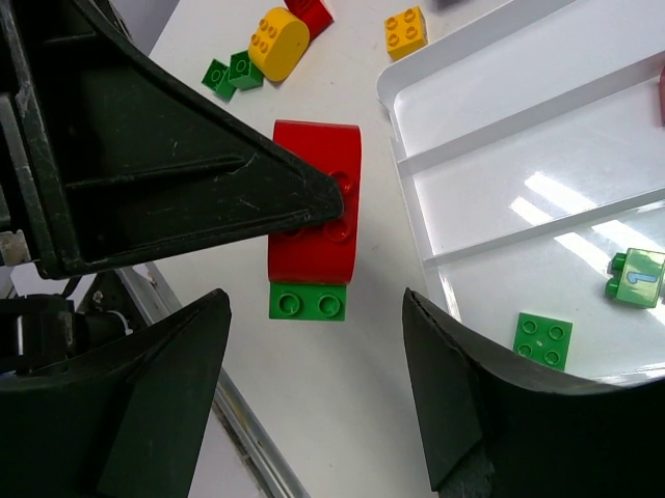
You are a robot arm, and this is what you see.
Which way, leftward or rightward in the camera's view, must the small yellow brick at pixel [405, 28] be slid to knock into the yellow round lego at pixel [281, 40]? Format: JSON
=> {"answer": "leftward"}
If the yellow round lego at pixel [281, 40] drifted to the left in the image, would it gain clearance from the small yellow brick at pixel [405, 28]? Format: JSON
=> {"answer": "yes"}
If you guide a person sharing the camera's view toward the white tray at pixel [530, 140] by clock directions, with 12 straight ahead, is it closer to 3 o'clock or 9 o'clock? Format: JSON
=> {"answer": "3 o'clock"}
